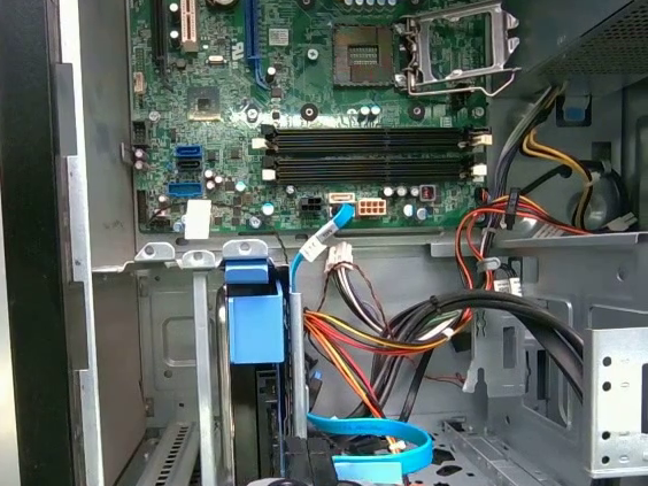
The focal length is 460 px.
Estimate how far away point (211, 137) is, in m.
0.31
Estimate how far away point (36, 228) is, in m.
0.15
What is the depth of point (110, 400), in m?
0.24
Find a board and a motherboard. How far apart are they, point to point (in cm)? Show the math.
Board: at (205, 102), depth ~ 30.5 cm
Motherboard: at (271, 110), depth ~ 30.8 cm
Offset in the image plane ~ 4.5 cm
Depth offset = 30.8 - 30.5 = 0.3 cm
Total distance = sqrt(offset in the image plane**2 + depth offset**2) = sqrt(4.5**2 + 0.3**2) = 4.5 cm
